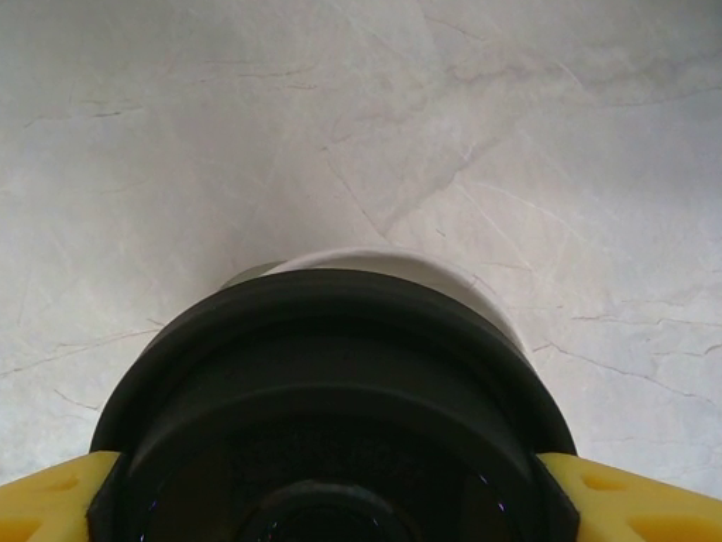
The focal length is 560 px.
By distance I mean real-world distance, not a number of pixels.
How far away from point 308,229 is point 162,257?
5.6 cm

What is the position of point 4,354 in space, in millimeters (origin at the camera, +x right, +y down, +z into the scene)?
(-127, 30, 189)

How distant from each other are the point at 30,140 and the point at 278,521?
0.543 feet

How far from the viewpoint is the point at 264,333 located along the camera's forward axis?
0.090 m

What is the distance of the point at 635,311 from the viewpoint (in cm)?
27.1

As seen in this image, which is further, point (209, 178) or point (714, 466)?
point (714, 466)

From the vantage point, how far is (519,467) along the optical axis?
0.273ft

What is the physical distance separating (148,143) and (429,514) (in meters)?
0.164

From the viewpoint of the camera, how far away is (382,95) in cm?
22.2

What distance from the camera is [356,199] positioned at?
0.223m

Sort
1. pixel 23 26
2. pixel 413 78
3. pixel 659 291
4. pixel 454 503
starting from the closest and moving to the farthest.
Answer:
pixel 454 503, pixel 23 26, pixel 413 78, pixel 659 291

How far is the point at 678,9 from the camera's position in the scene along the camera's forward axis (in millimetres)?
261

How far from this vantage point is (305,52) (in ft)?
0.693

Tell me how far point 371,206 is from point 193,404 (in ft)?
0.508

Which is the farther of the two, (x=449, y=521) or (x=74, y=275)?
(x=74, y=275)

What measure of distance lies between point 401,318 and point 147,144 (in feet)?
0.475

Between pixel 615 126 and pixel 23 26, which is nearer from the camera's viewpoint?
pixel 23 26

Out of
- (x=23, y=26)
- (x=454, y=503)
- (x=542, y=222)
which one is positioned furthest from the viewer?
(x=542, y=222)

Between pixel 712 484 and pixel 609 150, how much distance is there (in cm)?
18.5

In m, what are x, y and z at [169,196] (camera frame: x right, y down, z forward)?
(-0.071, -0.027, 0.201)

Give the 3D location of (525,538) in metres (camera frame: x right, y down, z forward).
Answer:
(0.025, 0.041, 0.085)

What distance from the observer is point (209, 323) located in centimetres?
8.9

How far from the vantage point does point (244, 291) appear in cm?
9.3
